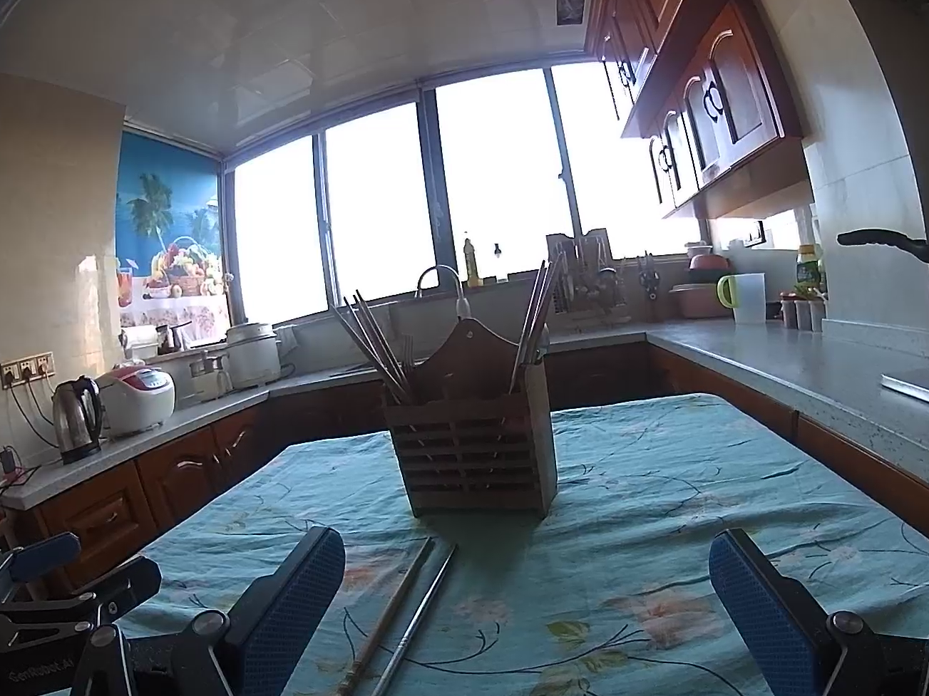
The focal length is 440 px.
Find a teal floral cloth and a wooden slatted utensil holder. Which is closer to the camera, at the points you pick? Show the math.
Teal floral cloth: at (580, 686), depth ≈ 19.0 cm
Wooden slatted utensil holder: at (473, 445), depth ≈ 39.2 cm
Compare the depths: 19.0 < 39.2
Closer: teal floral cloth
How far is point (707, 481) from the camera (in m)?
0.393
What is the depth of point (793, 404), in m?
0.474
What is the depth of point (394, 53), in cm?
155.1
